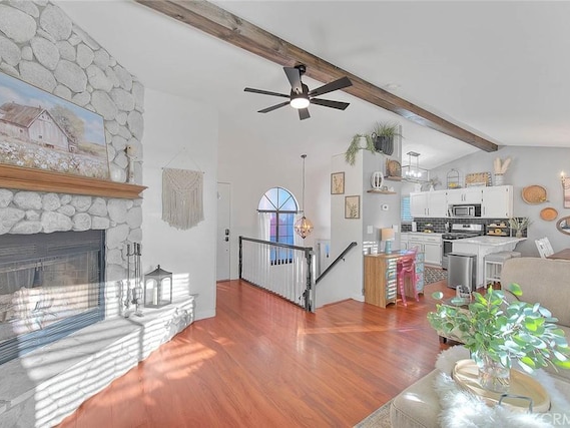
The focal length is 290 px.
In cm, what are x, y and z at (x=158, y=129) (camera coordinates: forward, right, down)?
(354, -152, -102)

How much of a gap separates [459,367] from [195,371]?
7.01 feet

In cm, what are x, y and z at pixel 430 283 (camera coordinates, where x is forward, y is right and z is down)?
(574, 300, 142)

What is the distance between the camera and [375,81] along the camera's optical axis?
326 centimetres

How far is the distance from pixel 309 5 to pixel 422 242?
6.88 m

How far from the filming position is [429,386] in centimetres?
159

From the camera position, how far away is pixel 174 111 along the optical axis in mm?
3630

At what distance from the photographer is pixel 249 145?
18.4 feet

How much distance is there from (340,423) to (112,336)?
6.66 ft

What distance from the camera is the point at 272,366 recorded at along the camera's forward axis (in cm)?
266

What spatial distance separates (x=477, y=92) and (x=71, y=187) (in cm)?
420

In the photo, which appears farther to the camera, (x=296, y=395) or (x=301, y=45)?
(x=301, y=45)

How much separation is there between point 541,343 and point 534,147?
670 cm

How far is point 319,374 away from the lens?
252 cm

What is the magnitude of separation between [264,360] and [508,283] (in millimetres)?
2587

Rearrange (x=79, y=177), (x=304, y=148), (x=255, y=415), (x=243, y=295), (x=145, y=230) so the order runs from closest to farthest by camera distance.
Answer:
(x=255, y=415) < (x=79, y=177) < (x=145, y=230) < (x=243, y=295) < (x=304, y=148)

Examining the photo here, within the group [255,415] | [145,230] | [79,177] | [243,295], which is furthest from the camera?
[243,295]

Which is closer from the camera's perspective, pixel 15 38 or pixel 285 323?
pixel 15 38

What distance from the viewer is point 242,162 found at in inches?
237

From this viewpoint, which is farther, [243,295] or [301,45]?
[243,295]

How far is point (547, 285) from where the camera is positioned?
2578mm

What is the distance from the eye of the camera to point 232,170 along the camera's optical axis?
237 inches

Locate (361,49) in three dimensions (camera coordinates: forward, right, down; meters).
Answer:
(2.57, 0.70, -1.50)
